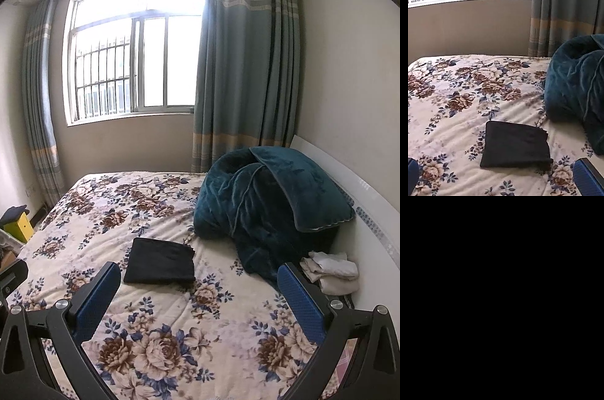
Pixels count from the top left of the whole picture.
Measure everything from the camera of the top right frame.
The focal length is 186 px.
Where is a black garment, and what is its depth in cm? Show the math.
Position in the image: (515, 145)
Edge pixels: (484, 144), (548, 146)
Size in the image = sqrt((548 - 484)^2 + (146 - 144)^2) = 64 px
True size: about 29.6 cm
Depth = focal length * true size / size in the image = 186 * 29.6 / 64 = 86.0 cm
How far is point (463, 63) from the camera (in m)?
1.451
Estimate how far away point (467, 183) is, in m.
0.697
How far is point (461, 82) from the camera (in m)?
1.244
